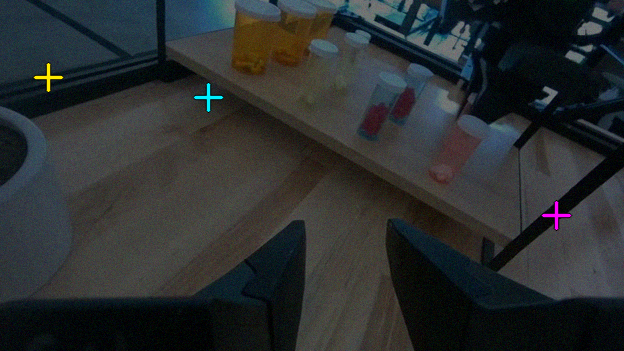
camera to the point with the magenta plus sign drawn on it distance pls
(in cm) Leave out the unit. 23.6
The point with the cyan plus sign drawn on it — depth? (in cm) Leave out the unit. 36.0
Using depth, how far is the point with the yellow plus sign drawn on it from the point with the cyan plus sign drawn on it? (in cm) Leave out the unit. 14.1
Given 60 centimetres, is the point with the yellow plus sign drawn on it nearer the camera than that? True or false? true
